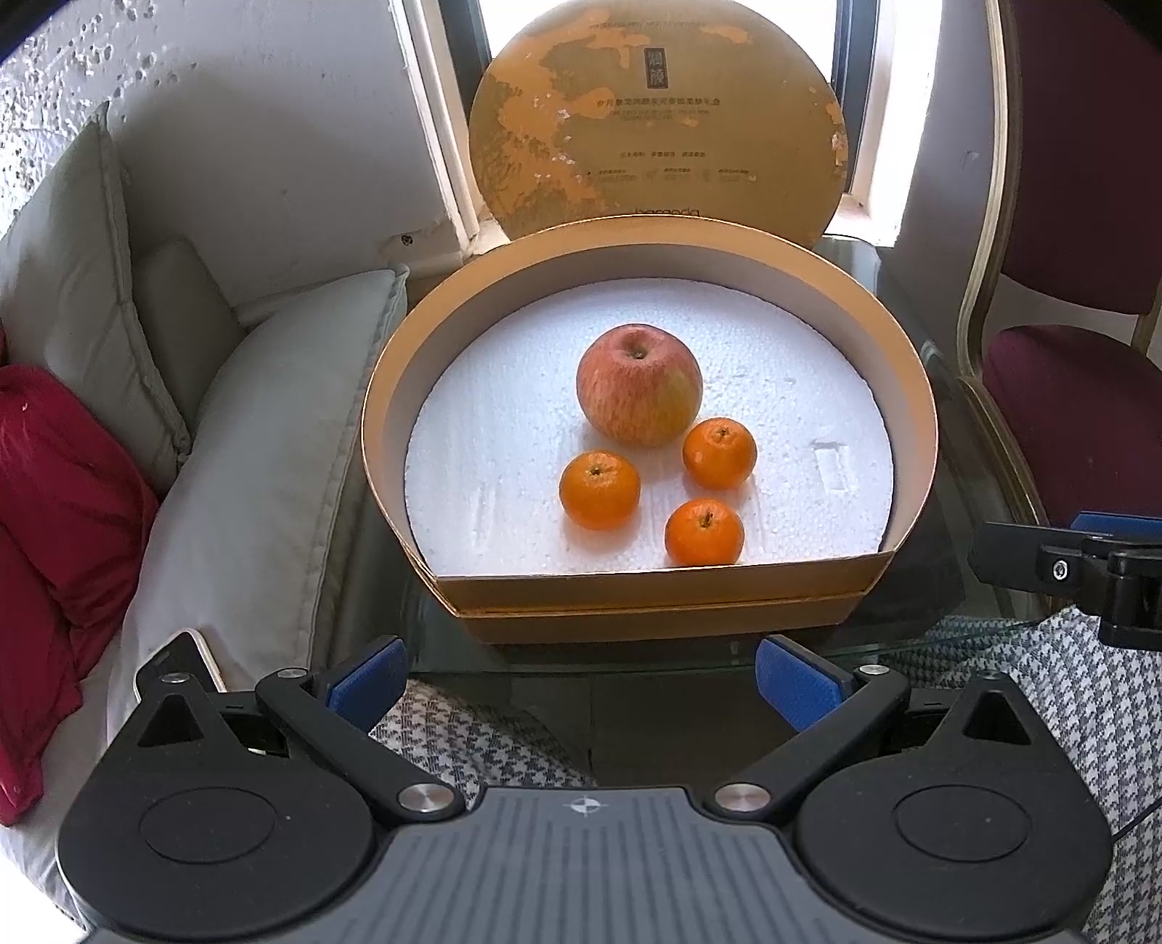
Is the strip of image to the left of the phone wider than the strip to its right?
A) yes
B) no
B
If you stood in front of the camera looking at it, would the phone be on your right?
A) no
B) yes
B
